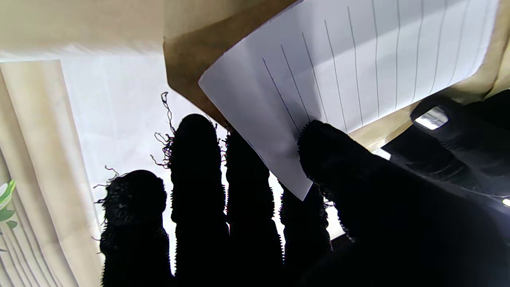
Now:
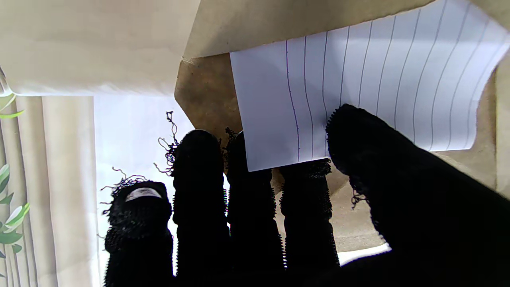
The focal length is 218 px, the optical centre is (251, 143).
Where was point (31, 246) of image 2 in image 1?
[27, 221]
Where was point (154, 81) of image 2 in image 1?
[127, 38]
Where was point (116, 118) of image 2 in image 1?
[91, 84]
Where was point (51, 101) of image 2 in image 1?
[11, 67]
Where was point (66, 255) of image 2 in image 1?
[65, 224]
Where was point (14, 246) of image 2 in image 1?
[8, 223]
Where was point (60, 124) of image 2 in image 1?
[29, 93]
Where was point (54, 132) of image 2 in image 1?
[24, 103]
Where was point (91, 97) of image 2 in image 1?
[58, 60]
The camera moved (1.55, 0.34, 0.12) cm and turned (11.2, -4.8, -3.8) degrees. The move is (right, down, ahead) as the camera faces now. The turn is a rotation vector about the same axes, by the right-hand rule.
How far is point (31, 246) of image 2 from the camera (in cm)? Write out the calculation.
In image 1: (27, 221)
Lens distortion: small
With the camera's turn undone = (27, 221) rotated by (-11.2, 4.8, 3.8) degrees = (39, 249)
Parallax in x = 39 - 31 = 8 px, too small to triangulate
Depth by eye ≈ 41.7 cm
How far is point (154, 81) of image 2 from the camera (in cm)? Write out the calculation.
In image 1: (127, 38)
Lens distortion: small
With the camera's turn undone = (127, 38) rotated by (-11.2, 4.8, 3.8) degrees = (163, 83)
Parallax in x = 163 - 154 = 9 px, too small to triangulate
Depth by eye ≈ 42.1 cm
